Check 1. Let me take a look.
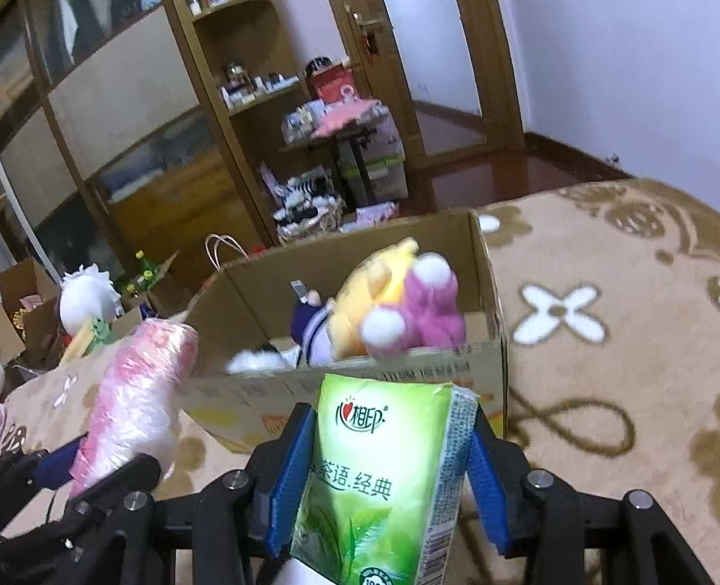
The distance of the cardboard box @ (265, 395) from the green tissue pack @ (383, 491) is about 12 centimetres.
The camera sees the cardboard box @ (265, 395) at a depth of 19 centimetres.
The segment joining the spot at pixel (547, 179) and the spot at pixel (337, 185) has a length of 104 centimetres.
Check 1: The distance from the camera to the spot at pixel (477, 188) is 164 centimetres.
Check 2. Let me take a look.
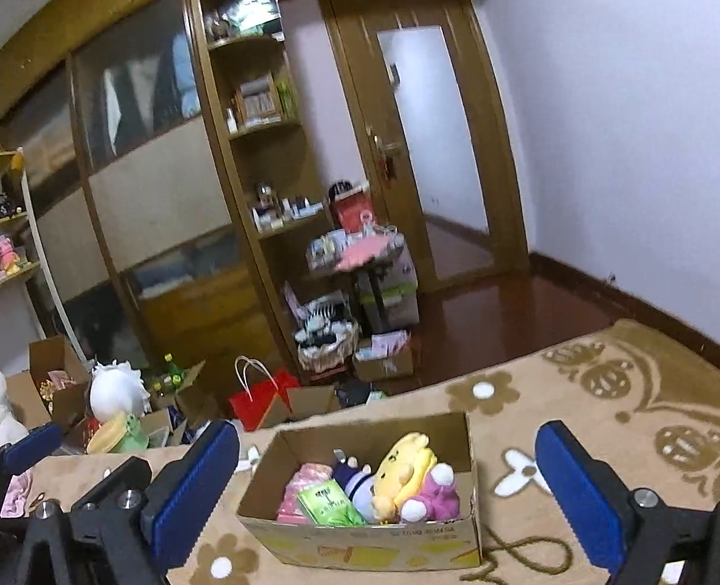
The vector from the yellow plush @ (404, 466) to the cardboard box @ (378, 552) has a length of 9 centimetres.
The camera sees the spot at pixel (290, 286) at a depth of 167 centimetres.
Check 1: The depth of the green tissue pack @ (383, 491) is 9 centimetres.
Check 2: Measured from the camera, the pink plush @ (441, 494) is 26 centimetres away.
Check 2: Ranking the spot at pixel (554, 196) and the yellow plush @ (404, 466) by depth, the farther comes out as the spot at pixel (554, 196).
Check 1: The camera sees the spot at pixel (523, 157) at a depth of 183 centimetres.
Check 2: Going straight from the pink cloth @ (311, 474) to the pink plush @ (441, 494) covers 21 centimetres.
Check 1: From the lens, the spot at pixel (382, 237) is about 29 centimetres away.
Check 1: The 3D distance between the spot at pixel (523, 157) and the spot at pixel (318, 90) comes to 122 centimetres.
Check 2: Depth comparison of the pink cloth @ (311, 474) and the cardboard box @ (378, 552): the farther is the pink cloth.
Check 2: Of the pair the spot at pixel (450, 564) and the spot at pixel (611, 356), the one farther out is the spot at pixel (611, 356).
